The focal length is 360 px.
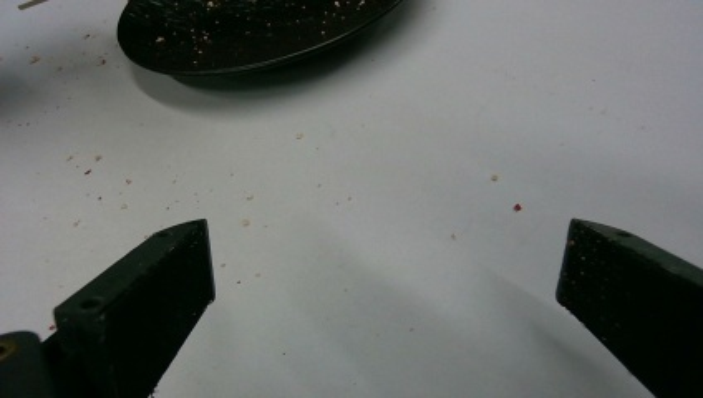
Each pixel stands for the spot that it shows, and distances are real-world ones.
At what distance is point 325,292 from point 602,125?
5.18 inches

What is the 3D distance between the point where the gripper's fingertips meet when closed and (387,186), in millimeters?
40

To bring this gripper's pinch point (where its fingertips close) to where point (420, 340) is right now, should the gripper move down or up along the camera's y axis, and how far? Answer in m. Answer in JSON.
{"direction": "down", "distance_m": 0.038}

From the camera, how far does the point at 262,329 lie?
4.88 inches

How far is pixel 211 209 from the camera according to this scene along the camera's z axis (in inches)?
6.29

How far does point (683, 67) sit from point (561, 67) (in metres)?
0.05

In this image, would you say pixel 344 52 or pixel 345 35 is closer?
pixel 345 35

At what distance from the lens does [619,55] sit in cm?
17.0

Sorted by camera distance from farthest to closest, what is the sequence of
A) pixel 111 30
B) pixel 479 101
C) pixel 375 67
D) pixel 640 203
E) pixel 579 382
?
pixel 111 30, pixel 375 67, pixel 479 101, pixel 640 203, pixel 579 382

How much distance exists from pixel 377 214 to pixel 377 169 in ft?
0.07

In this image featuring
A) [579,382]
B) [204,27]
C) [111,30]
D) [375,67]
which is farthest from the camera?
[111,30]

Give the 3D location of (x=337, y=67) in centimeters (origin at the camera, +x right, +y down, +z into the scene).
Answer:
(-0.8, -7.5, 20.5)

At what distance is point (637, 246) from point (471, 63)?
14.0 cm

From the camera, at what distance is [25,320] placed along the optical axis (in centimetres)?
14.3

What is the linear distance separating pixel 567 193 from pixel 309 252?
0.10 metres

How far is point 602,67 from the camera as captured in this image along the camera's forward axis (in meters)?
0.17

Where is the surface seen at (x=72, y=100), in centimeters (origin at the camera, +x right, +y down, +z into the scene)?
(-18.4, -6.5, 23.6)

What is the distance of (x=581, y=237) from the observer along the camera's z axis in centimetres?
8.1

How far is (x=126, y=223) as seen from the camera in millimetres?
164

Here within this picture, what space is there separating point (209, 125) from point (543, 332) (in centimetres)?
17.9

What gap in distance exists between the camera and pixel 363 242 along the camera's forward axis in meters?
0.14

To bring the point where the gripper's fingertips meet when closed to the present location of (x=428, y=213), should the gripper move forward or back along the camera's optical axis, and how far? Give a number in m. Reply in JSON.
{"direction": "forward", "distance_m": 0.027}

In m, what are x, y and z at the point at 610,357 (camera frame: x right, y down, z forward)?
(0.073, 0.045, 0.101)

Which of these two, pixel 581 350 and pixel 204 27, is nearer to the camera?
pixel 581 350

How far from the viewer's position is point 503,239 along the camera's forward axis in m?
0.13

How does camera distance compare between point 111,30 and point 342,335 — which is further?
point 111,30

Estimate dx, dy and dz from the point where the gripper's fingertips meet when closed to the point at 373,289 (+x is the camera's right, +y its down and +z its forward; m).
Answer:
(-0.001, 0.025, 0.013)
